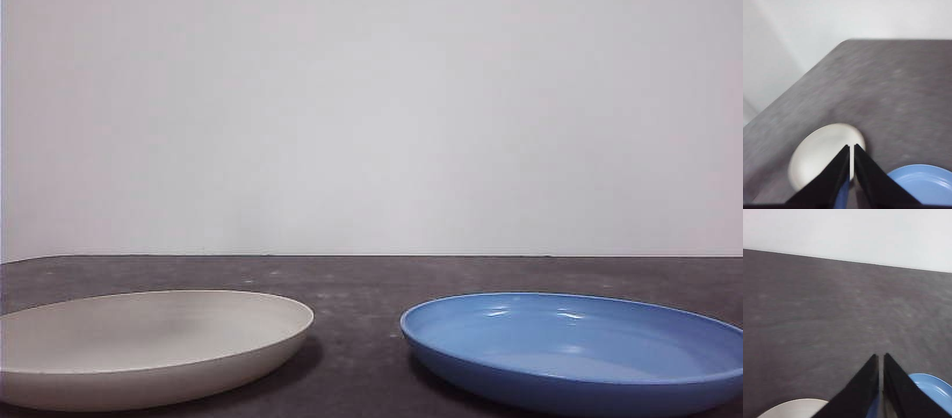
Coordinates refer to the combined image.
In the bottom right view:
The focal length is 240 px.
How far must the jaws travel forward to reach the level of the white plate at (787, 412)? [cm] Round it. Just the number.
19
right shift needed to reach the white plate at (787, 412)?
no
